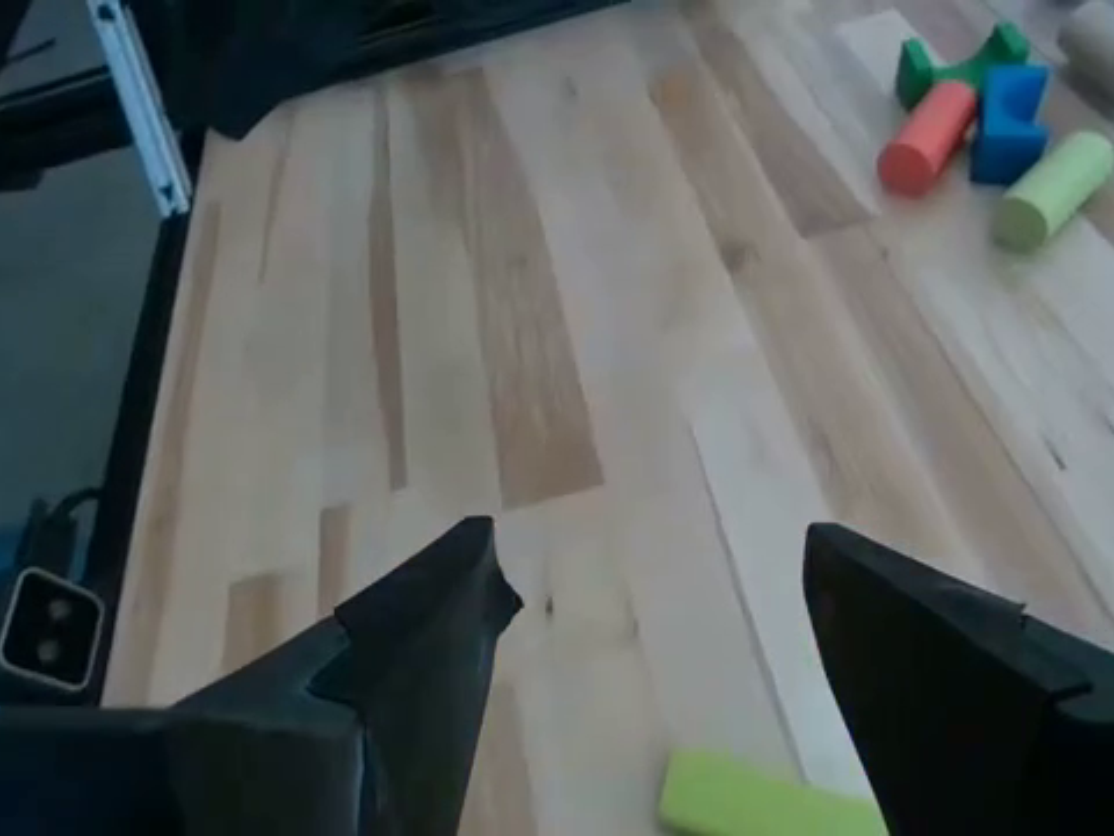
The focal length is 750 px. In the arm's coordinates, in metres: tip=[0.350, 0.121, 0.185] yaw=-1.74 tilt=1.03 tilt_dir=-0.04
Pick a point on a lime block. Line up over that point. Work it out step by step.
Lime block: at (743, 797)
Spot straight below the gripper: (733, 796)
Error right in the image ≈ 0.003 m
Error up in the image ≈ 0.000 m
Image right, in the arm's axes = (cos(yaw), sin(yaw)) = (cos(-1.74), sin(-1.74)) = (-0.168, -0.986)
Image up, in the arm's axes = (-sin(yaw), cos(yaw)) = (0.986, -0.168)
Move = error right × image right + error up × image up = 0.003 × (-0.168, -0.986) + 0.000 × (0.986, -0.168) = (-0.001, -0.003) m
New position = tip + move = (0.350, 0.121) + (-0.001, -0.003) = (0.349, 0.118) m
Length of the move = √((-0.001)² + (-0.003)²) = 0.003 m
Lined up already (within 0.02 m)? 0.003 < 0.02, so yes
